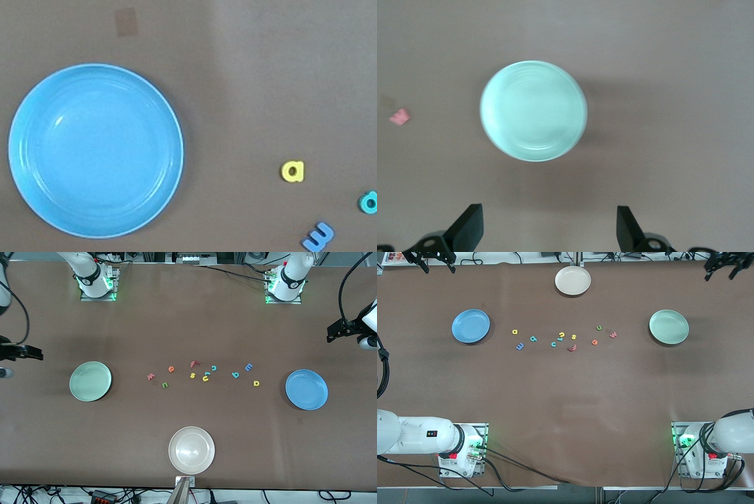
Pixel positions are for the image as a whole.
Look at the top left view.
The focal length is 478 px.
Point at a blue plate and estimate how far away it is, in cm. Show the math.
Location: (96, 150)
Edges: (7, 151), (184, 151)
Size in the image = 184 - 7 = 177 px
Actual size ≈ 20.0 cm
Depth = focal length × actual size / size in the image = 478 × 20.0 / 177 = 54.0 cm
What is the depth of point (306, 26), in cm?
54.0
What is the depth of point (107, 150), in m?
0.557
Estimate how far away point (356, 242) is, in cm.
58.3
